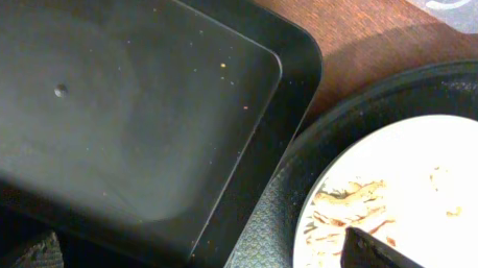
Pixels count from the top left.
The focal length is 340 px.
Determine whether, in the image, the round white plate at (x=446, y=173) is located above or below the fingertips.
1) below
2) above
2
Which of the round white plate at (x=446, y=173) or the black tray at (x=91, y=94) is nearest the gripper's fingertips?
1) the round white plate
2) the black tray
2
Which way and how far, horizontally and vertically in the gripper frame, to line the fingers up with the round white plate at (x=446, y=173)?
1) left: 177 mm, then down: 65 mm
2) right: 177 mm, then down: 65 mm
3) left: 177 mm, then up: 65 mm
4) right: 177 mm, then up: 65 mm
2
